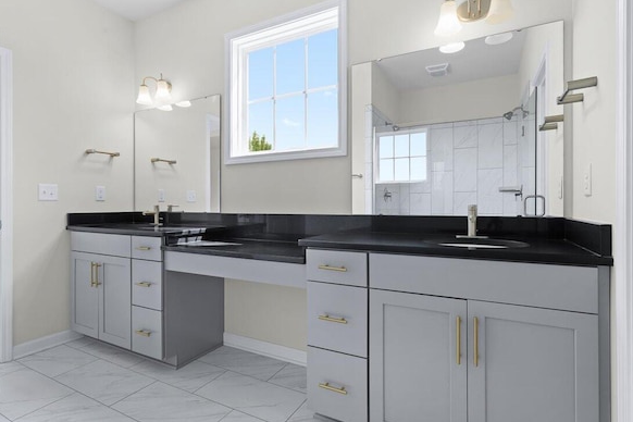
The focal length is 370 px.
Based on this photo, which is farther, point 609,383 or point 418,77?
point 418,77

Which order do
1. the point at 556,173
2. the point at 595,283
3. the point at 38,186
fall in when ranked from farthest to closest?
the point at 38,186
the point at 556,173
the point at 595,283

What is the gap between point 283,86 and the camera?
255cm

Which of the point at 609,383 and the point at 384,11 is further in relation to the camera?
the point at 384,11

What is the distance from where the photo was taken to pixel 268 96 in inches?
103

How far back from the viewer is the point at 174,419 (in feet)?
5.58

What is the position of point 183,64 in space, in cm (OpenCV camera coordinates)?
(-105, -115, 288)

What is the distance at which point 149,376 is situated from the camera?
83.6 inches

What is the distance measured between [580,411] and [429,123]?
1.36 meters

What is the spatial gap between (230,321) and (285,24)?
208 cm

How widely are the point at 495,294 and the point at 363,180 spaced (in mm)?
1061

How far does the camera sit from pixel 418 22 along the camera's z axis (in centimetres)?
200

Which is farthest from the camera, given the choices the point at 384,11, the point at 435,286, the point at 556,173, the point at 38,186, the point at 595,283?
the point at 38,186

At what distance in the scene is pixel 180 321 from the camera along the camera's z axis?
7.41ft

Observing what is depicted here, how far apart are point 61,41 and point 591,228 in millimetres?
3394

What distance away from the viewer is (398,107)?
2.02 meters

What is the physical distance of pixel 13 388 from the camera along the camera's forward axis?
197cm

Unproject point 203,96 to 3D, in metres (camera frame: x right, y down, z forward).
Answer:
(-0.85, -0.87, 2.77)

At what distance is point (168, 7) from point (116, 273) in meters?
2.11

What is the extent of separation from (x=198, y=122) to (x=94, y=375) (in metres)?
1.81

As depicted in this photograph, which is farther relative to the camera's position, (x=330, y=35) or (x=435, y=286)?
(x=330, y=35)

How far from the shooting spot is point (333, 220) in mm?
2214

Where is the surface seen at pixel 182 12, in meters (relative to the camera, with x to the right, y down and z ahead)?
(-1.06, -1.56, 2.87)
